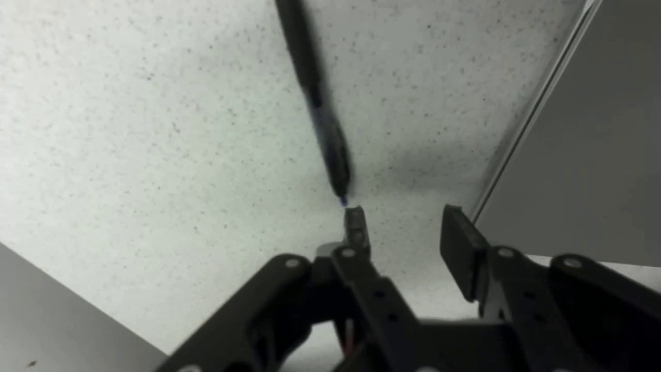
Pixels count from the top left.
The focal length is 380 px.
Input: Which one's further back, the surface at column 177, row 206 or the pen near column 316, row 98?
Output: surface at column 177, row 206
Input: Check which of the surface at column 280, row 217 and the surface at column 106, row 66 is farther from the camera.
Output: surface at column 280, row 217
Input: The surface at column 258, row 304 closer than 150 mm to the lens?
Output: Yes.
Input: From where this photo was taken, how far away is the surface at column 133, row 57, in mm? Number only.
Output: 187
Input: What's the depth of the surface at column 608, row 130 in this frame, in mm? Number only.
Output: 195
Input: Let me know the depth of the surface at column 264, row 72. (Unit: mm) Number only.
Output: 192
Input: what is distance between the surface at column 133, row 57 and the pen near column 316, row 98
(Unit: mm) Number only.
Output: 92
